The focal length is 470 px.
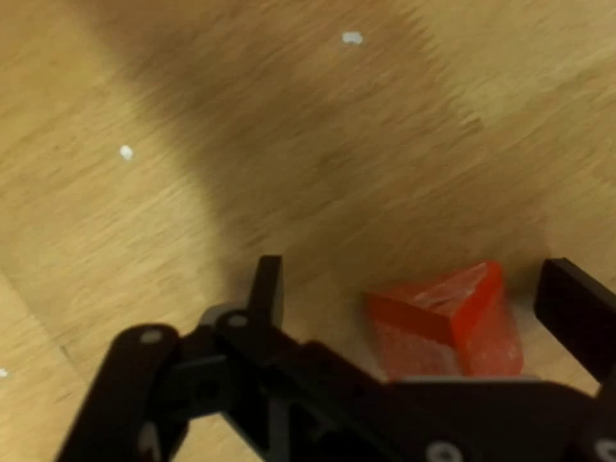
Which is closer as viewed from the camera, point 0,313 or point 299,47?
point 299,47

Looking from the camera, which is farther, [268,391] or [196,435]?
[196,435]

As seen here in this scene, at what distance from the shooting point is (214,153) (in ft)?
0.517

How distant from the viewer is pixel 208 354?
111mm

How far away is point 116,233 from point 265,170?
5.7 centimetres

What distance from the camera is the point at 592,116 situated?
142 mm

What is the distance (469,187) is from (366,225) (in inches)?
1.40

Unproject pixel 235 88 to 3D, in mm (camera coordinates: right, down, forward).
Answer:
(-23, -46, 153)

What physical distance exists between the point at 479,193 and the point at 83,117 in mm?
133

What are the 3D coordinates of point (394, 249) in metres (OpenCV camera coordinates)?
(0.029, 0.006, 0.157)

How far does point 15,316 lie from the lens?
0.178 m

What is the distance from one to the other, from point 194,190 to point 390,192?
0.215ft

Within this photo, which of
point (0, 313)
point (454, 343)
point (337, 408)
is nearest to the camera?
point (337, 408)

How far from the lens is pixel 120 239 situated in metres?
0.167

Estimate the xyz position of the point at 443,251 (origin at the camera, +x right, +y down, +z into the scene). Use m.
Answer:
(0.045, 0.007, 0.156)

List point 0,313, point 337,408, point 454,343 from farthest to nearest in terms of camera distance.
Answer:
point 0,313, point 454,343, point 337,408

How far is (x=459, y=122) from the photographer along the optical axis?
14.7 cm

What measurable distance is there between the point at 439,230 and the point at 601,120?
5.9cm

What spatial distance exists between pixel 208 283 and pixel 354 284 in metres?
0.051

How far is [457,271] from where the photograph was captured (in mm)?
154

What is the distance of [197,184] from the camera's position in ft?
0.526

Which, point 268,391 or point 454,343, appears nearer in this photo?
point 268,391

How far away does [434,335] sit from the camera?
0.128 m
